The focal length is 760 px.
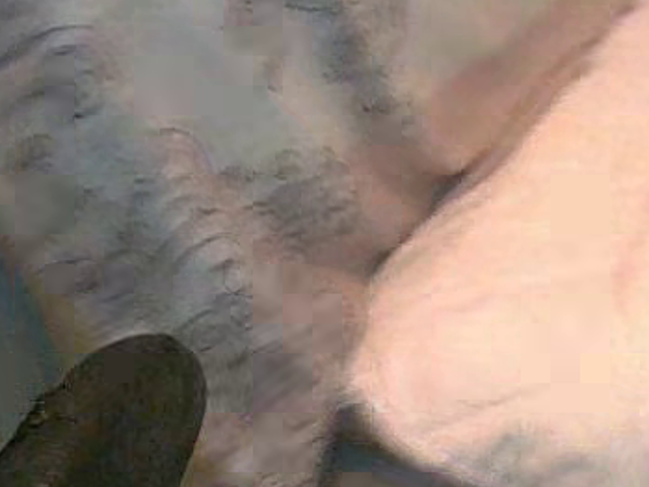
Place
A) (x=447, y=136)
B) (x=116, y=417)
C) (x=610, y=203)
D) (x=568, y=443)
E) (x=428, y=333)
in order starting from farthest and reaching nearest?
(x=447, y=136)
(x=610, y=203)
(x=428, y=333)
(x=568, y=443)
(x=116, y=417)

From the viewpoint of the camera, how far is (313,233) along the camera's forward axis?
20.93 inches

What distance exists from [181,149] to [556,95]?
1.674ft

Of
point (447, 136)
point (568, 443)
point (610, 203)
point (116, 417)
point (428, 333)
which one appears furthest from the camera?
point (447, 136)

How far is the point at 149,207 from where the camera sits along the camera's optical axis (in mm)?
392

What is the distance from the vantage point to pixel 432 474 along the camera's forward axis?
0.418 meters

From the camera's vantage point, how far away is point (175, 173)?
41.4 centimetres

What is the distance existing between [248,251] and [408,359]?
0.386 feet

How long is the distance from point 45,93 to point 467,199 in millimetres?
361

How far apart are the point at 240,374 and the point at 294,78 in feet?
0.679

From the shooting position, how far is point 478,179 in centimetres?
66.2

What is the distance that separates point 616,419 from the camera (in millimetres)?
404

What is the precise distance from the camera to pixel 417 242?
587 mm

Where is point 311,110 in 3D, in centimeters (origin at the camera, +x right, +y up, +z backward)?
(-0.8, 8.8, -52.9)

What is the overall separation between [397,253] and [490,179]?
12.7 cm

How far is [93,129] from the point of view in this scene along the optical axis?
0.378m

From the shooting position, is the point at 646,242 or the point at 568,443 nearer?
the point at 568,443

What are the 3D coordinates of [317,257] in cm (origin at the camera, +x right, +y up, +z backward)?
(-0.5, -1.1, -53.4)

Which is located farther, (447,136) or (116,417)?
(447,136)

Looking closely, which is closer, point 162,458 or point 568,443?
point 162,458

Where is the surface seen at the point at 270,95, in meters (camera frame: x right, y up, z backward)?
(-0.033, 0.091, -0.492)

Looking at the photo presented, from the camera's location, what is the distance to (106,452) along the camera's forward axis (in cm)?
7.3

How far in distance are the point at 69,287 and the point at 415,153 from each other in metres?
0.360
